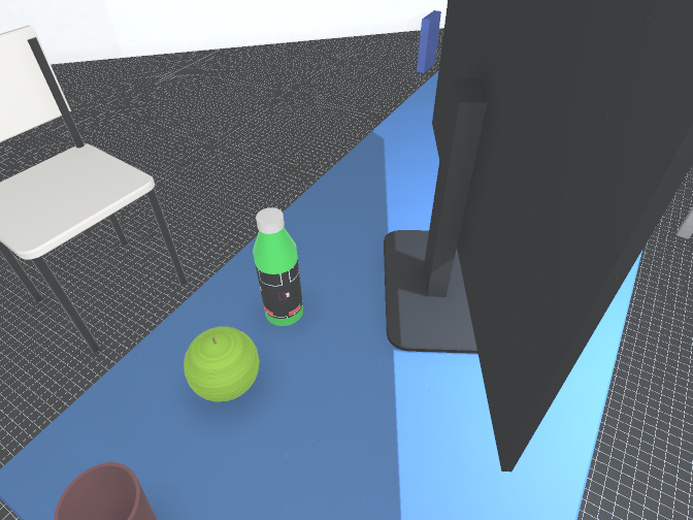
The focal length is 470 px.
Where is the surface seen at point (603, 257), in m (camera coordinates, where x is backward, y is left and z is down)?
(-0.229, -0.122, -0.001)

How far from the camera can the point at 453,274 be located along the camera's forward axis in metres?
0.654

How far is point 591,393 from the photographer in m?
0.535

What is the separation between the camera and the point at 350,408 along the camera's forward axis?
52.1 centimetres

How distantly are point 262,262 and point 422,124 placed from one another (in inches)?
23.40

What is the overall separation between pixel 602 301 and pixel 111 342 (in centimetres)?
162.1

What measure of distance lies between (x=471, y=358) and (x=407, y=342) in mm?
78

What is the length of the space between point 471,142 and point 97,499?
18.73 inches

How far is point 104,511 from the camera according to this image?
407 millimetres

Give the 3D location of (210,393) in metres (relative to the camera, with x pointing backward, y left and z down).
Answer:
(-0.484, 0.143, 0.141)

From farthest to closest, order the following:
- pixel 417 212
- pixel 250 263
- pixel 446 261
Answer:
pixel 417 212
pixel 250 263
pixel 446 261

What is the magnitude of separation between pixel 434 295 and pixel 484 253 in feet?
0.615

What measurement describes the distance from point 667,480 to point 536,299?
1.271 metres

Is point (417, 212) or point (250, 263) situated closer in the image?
point (250, 263)

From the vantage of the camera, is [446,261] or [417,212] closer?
[446,261]

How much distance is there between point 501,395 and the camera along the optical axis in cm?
38.3

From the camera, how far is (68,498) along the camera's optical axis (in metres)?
0.367

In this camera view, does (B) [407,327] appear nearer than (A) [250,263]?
Yes

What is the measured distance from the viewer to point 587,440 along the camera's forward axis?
19.53 inches

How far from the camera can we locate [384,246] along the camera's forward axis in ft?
2.297

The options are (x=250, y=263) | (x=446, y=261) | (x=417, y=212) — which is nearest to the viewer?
(x=446, y=261)

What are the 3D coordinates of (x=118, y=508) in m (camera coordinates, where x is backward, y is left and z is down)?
(-0.418, 0.210, 0.228)

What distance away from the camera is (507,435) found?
1.199 feet
